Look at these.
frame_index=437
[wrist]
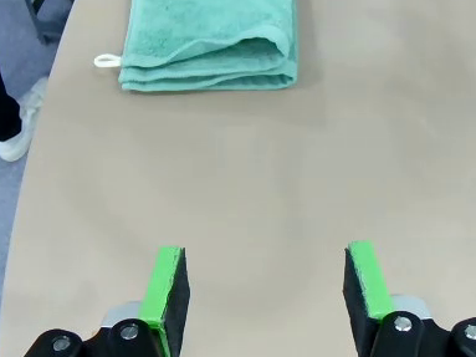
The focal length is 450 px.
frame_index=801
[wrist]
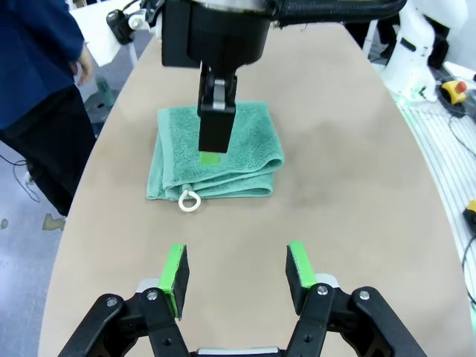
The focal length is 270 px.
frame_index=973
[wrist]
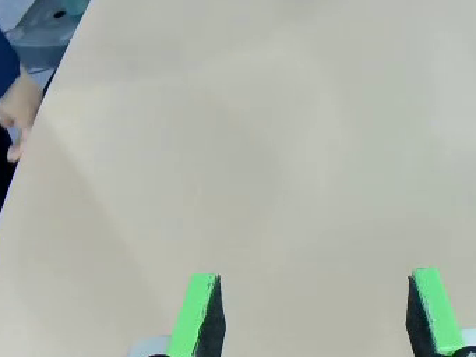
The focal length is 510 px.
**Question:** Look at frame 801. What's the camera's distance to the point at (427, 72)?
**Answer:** 0.665 metres

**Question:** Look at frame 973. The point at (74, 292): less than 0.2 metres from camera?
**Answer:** no

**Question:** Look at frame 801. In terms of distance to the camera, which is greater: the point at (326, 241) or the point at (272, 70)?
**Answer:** the point at (272, 70)

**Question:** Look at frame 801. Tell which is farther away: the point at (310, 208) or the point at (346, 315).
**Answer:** the point at (310, 208)

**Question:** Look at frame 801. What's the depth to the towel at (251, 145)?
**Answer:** 0.398 metres

